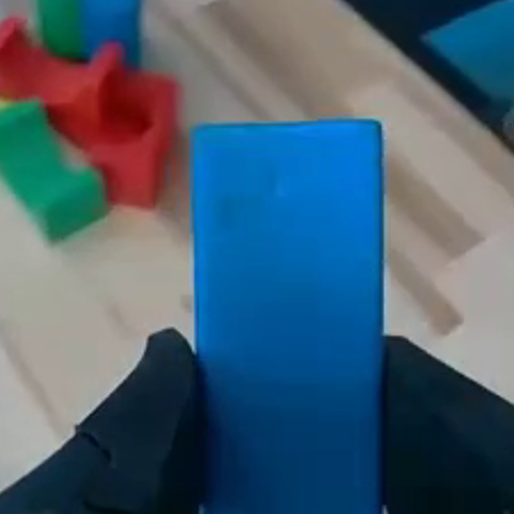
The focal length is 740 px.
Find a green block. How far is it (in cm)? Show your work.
Pixel: (58, 190)
Endpoints: (2, 113), (87, 224)
Span in pixels = √((87 − 2)² + (224 − 113)²) = 140 px
Physical span ≈ 6.4 cm
Depth = focal length × physical span / span in pixels = 740 × 6.4 / 140 = 33.8 cm
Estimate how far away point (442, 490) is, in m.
0.07
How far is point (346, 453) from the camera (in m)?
0.09
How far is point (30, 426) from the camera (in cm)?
29.3
